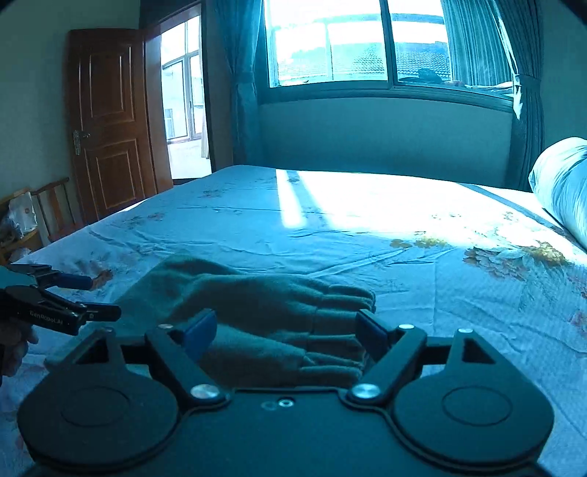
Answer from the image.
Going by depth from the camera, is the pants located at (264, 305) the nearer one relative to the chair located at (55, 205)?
Yep
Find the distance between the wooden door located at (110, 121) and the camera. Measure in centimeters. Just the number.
166.3
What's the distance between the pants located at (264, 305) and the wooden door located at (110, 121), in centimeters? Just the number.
226.4
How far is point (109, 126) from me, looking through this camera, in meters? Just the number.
1.673
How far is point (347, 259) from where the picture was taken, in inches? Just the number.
15.6
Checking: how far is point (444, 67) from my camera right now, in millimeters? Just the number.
1328
